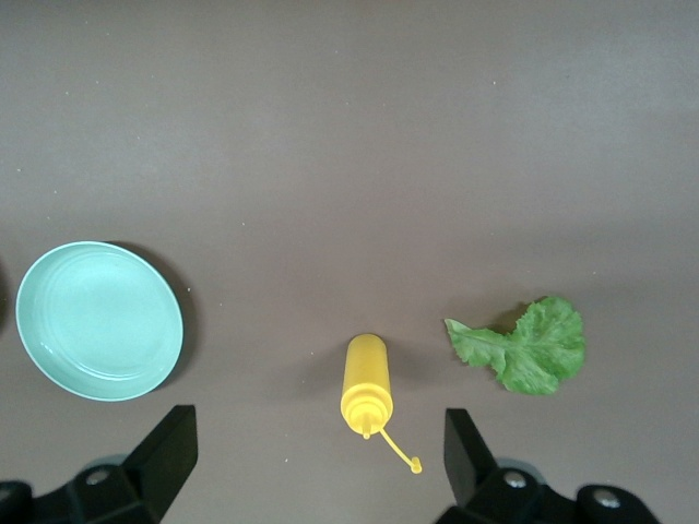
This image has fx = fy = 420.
Scanning the picture left to right like English text, which would you reach first, the leaf at (542, 354) or the yellow squeeze bottle at (367, 403)?
the yellow squeeze bottle
From the camera's angle, does the leaf at (542, 354) head right if it's pushed away from the yellow squeeze bottle at (367, 403)?
yes
